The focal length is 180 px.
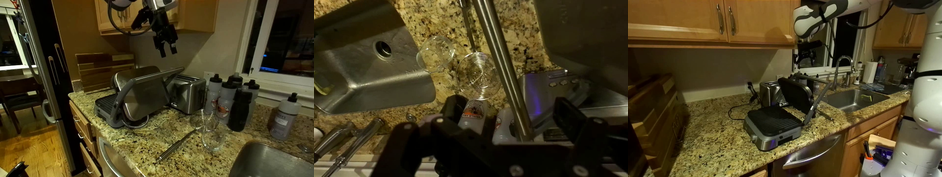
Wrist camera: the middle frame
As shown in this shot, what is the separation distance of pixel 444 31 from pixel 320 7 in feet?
1.348

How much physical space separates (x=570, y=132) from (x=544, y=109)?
25.3 centimetres

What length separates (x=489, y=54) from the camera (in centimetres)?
52.0

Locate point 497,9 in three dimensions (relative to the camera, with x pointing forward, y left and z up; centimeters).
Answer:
(44.8, -6.3, 19.9)

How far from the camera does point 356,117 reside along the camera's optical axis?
855 mm

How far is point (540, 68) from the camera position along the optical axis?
20.03 inches

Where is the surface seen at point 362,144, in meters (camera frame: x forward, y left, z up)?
(0.765, 0.467, -0.237)

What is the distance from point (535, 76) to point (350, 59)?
98.5 cm

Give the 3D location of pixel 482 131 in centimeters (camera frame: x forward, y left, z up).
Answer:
(54.7, -3.1, -13.0)

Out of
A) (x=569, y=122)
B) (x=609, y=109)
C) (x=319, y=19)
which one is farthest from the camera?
(x=319, y=19)

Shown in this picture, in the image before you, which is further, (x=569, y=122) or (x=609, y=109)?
(x=609, y=109)

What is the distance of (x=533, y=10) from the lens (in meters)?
0.429

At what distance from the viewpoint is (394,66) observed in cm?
94.5

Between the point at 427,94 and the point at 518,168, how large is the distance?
0.698m

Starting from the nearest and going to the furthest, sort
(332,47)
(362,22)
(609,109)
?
1. (609,109)
2. (362,22)
3. (332,47)

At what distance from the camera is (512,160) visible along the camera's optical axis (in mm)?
74

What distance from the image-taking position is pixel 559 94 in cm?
39.3

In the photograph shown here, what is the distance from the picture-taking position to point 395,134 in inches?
3.94

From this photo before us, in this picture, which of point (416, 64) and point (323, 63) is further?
point (323, 63)

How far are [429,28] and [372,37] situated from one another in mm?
516

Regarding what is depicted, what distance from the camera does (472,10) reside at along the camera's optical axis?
18.27 inches

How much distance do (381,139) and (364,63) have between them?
42.8 cm

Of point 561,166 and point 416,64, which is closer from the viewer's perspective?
point 561,166
